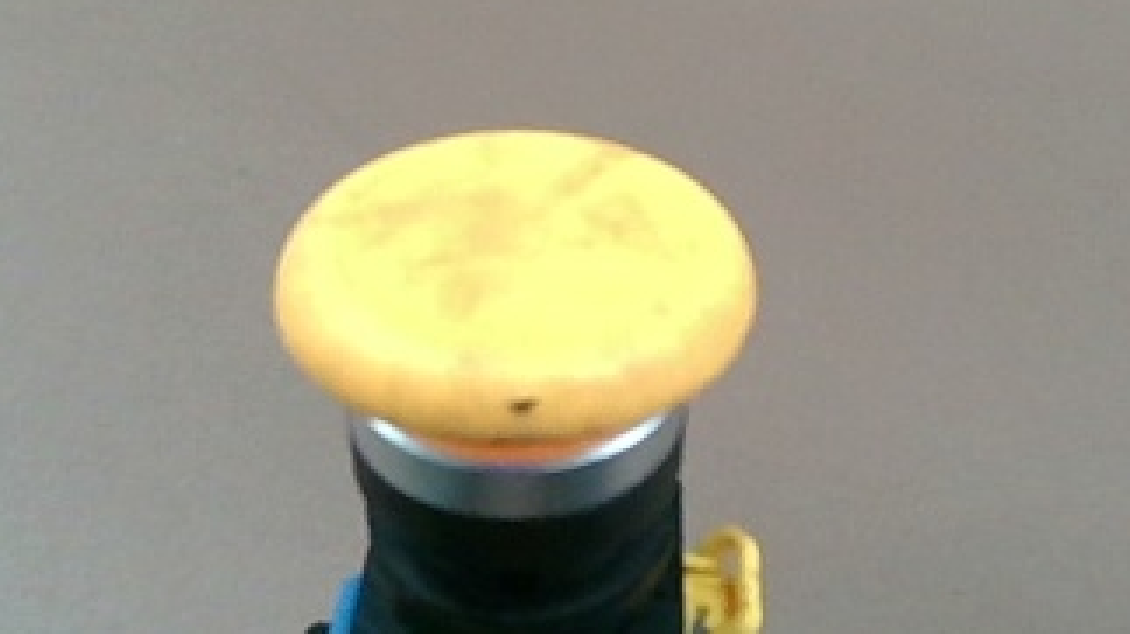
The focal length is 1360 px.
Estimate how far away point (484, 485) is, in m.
0.10
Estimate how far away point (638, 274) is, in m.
0.10
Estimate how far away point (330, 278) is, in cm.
10.2
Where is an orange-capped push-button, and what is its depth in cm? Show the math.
Location: (498, 288)
Opposite edges: (278, 292), (753, 292)
Size in the image = 753 − 278 = 475 px
Real size ≈ 3.7 cm
Distance = focal length × real size ÷ size in the image = 1360 × 3.7 ÷ 475 = 10.6 cm
